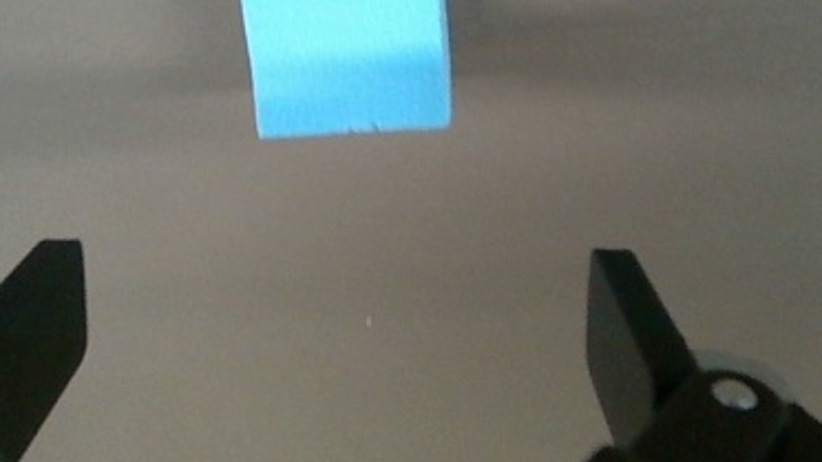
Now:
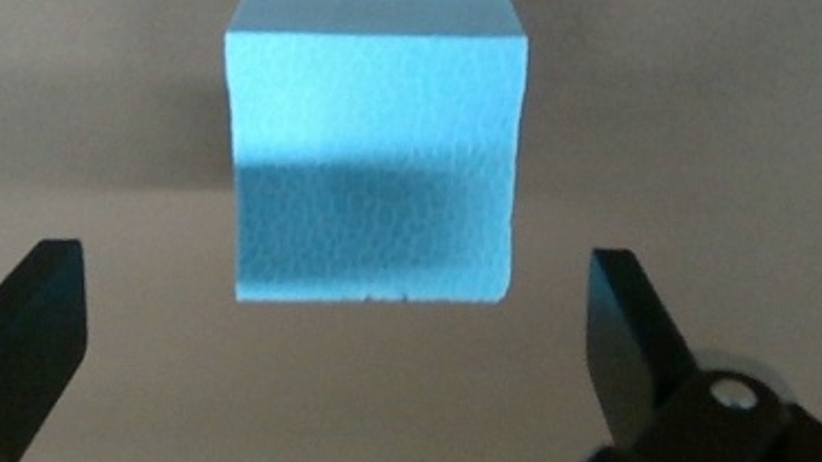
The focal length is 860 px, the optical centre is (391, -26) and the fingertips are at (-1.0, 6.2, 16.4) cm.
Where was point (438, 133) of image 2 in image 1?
[384, 8]
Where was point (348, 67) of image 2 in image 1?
out of view
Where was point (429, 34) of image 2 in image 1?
out of view
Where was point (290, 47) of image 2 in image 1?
out of view
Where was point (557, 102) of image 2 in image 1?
[525, 12]
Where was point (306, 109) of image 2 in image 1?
out of view
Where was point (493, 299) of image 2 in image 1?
[439, 126]
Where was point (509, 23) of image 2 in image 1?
out of view
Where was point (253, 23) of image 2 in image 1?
out of view
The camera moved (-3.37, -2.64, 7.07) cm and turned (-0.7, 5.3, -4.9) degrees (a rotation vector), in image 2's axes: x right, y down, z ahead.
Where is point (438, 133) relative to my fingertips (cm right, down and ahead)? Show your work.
Match in image 1: (384, 8)
Lens distortion: small
Without the rotation = (384, 8) rotated by (0.7, -5.3, 4.9) degrees = (302, -7)
Shift in y = -7 - 133 = -140 px
Pixels from centre = -7 - (-26) = 19 px
Depth = (focal length · move down - pixels from centre · move ahead) / shift = (860 · (-2.64) - 19 · 7.07) / (-140) = (-2270.4 - 134.33) / (-140) = -2404.73 / (-140) = 17.2 cm
Right of the camera = (x - centre x) · depth / focal length = (438 - 391) · 17.2 / 860 = 0.9 cm
Down from the camera = (y - centre y) · depth / focal length = (133 - (-26)) · 17.2 / 860 = 3.2 cm
Offset = (right, down, depth) - fingertips = (0.9, 3.2, 17.2) - (-1.0, 6.2, 16.4) = (1.9, -3.0, 0.8) cm
Between the fingers? no
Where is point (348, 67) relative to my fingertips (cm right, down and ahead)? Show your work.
Match in image 1: out of view, so can't triangulate
Estimated depth ≈ 15.9 cm
Right of the camera = (x - centre x) · depth / focal length = (348 - 391) · 15.9 / 860 = -0.8 cm
Down from the camera = (y - centre y) · depth / focal length = (67 - (-26)) · 15.9 / 860 = 1.7 cm
Offset = (right, down, depth) - fingertips = (-0.8, 1.7, 15.9) - (-1.0, 6.2, 16.4) = (0.2, -4.5, -0.5) cm
Between the fingers? no
